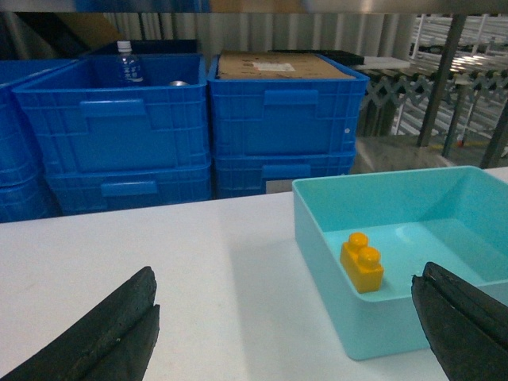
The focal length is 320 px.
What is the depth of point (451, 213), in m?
0.575
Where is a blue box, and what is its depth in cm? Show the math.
Position in the image: (94, 125)
Endpoints: (28, 118), (205, 108)
Span in the image = √((205 − 28)² + (118 − 108)²) = 177 px
True span ≈ 30.5 cm
Depth = focal length × true span / span in the image = 320 × 30.5 / 177 = 55.1 cm
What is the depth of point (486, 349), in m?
0.072
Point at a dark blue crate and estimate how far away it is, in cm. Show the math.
Position in the image: (109, 190)
Endpoints: (56, 195), (210, 184)
Span in the image = √((210 − 56)² + (195 − 184)²) = 154 px
True span ≈ 30.6 cm
Depth = focal length × true span / span in the image = 320 × 30.6 / 154 = 63.6 cm
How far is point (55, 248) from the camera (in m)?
0.515
